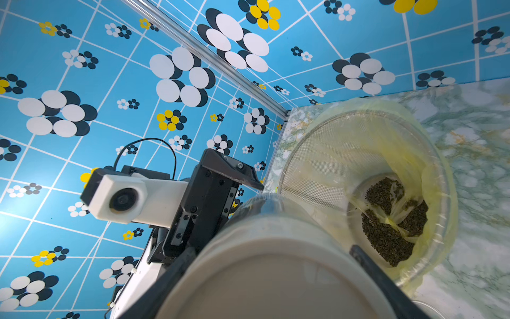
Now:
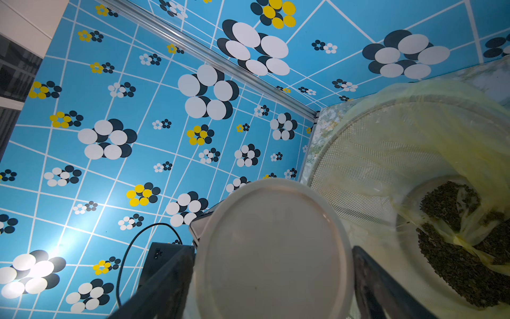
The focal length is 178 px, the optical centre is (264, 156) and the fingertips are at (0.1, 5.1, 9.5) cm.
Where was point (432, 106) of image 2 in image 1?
[380, 119]
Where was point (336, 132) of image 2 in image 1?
[309, 131]
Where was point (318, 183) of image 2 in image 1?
[291, 173]
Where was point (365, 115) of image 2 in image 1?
[333, 120]
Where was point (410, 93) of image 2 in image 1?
[366, 108]
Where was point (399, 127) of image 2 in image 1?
[356, 132]
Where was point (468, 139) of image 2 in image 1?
[399, 145]
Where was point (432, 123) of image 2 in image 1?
[378, 131]
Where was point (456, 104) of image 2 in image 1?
[394, 120]
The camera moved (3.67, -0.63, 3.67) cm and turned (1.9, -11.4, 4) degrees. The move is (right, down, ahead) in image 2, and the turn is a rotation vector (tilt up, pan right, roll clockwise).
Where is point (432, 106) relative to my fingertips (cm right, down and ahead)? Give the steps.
Match in image 1: (380, 119)
Lens distortion: small
Corrected for the turn = (380, 119) rotated by (-1.9, 11.4, -4) degrees = (434, 109)
Parallax in y = 109 − 106 = 3 px, too small to triangulate
Depth ≈ 19.9 cm
Right of the camera ≈ 18.8 cm
Down from the camera ≈ -5.1 cm
From the fingertips = (right, down, depth) − fingertips = (18.8, -5.1, 19.9) − (0.1, 5.1, 9.5) = (18.7, -10.2, 10.4) cm
If I closed now, would that point be between the fingertips? no
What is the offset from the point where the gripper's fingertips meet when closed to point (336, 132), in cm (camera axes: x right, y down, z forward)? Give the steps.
Match in image 1: (309, 131)
Lens distortion: small
Corrected for the turn = (309, 131) rotated by (-1.9, 11.4, -4) degrees = (347, 131)
Parallax in x = 347 − 336 = 11 px
Pixels from centre = 347 − 264 = 83 px
Depth = (focal length × move right − pixels from centre × move ahead) / parallax = (178 × 3.67 − 83 × 3.67) / 11 = (653.26 − 304.61) / 11 = 348.65 / 11 = 31.7 cm
Right of the camera ≈ 12.8 cm
Down from the camera ≈ -3.9 cm
From the fingertips = (right, down, depth) − fingertips = (12.8, -3.9, 31.7) − (0.1, 5.1, 9.5) = (12.7, -9.0, 22.2) cm
If I closed now, would that point be between the fingertips? no
